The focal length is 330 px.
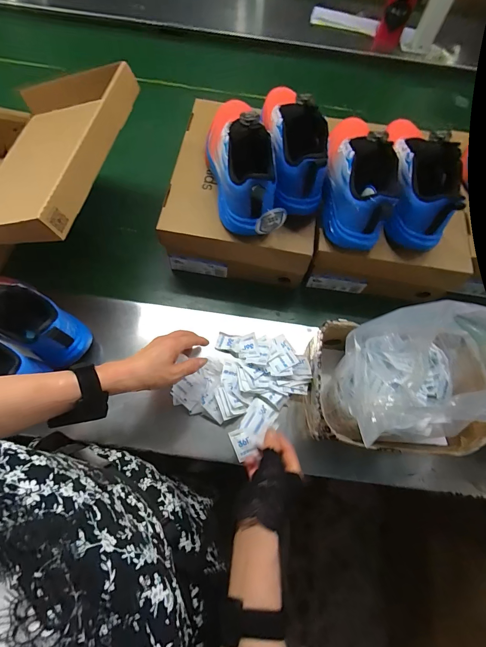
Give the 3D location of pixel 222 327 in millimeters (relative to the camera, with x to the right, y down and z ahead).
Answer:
(-35, 7, 562)

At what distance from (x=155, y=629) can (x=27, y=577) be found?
0.079 m

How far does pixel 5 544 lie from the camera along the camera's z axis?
0.176 metres

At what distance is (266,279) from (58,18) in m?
0.952

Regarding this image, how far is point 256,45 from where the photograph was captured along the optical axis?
92.3 cm

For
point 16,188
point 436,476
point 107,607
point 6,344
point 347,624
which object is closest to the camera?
point 107,607

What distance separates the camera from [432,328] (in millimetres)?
468

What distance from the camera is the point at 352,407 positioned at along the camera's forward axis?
44.5 centimetres

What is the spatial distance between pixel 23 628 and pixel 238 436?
359 mm

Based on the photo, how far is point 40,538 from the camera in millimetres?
189

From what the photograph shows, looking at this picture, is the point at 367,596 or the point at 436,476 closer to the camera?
the point at 436,476

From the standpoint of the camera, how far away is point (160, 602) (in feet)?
0.664

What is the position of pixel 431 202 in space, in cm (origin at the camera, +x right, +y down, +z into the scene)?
(25.8, -16.7, 44.8)

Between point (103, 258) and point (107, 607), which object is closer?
point (107, 607)

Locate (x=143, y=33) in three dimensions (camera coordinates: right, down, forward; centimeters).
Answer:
(-27.6, -80.3, 90.1)

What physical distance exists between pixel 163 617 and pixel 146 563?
32 mm

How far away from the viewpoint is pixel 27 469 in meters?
0.223

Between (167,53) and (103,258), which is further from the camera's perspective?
(167,53)

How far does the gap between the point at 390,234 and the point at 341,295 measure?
16.7cm

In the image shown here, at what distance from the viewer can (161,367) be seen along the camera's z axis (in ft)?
1.373

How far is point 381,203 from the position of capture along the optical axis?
16.66 inches

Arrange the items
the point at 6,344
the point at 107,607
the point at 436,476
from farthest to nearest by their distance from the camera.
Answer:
the point at 436,476 → the point at 6,344 → the point at 107,607

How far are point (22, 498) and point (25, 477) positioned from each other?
17 millimetres
